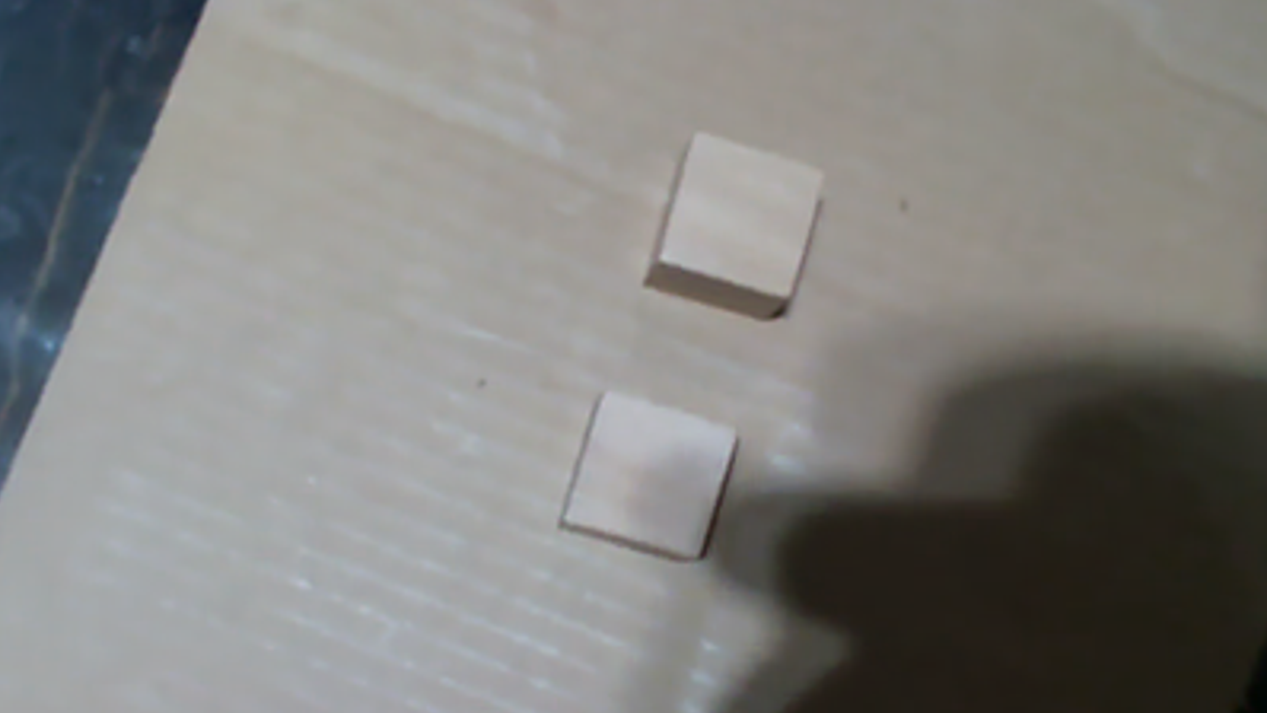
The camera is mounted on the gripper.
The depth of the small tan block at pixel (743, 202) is 320 millimetres.
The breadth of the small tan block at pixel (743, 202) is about 32 millimetres.
